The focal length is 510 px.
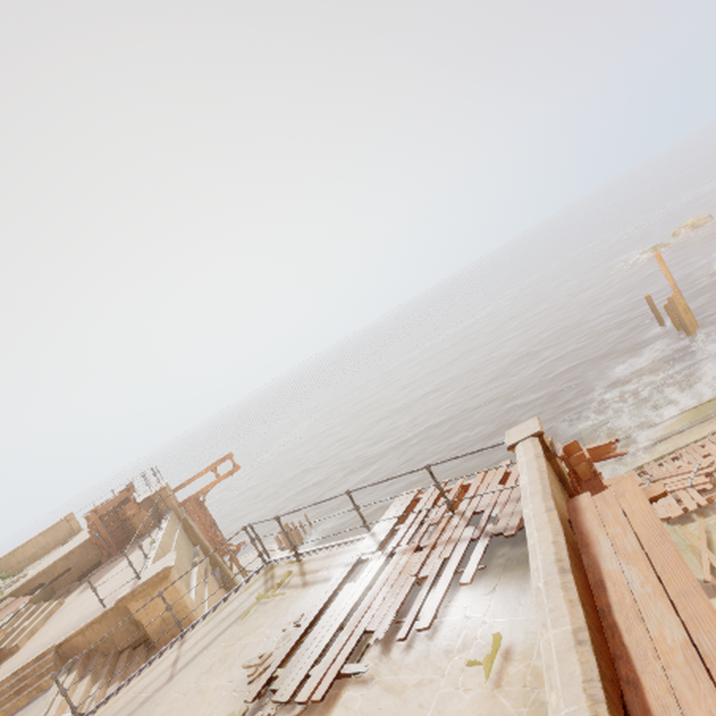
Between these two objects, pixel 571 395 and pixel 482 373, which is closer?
pixel 571 395

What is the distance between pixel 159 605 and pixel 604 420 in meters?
21.5

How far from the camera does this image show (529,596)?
5961 mm

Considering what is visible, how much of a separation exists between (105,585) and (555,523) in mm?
17569

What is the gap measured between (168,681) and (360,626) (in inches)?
176

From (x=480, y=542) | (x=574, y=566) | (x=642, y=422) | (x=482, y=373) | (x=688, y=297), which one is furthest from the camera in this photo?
(x=482, y=373)

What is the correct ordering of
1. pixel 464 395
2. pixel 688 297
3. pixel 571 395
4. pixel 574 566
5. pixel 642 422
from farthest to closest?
1. pixel 464 395
2. pixel 688 297
3. pixel 571 395
4. pixel 642 422
5. pixel 574 566

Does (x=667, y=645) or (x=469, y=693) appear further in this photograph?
(x=469, y=693)

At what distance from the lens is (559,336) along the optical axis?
5018 centimetres

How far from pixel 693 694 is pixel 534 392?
37.8 m

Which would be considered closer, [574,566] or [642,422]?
[574,566]

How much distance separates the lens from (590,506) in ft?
16.7

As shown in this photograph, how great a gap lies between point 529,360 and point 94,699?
4321 cm

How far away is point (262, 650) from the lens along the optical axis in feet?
28.1

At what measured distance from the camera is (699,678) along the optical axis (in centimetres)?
297

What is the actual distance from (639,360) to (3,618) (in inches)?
1358

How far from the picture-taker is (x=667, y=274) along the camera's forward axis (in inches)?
1133

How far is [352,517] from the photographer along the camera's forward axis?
3671 centimetres

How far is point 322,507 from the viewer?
42971mm

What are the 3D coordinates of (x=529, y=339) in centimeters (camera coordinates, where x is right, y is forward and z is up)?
(1968, 5670, 221)

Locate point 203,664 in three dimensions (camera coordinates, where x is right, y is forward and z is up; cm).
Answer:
(-261, 935, -520)

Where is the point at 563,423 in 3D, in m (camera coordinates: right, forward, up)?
(12.43, 30.36, -3.87)

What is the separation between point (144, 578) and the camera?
14.6 m
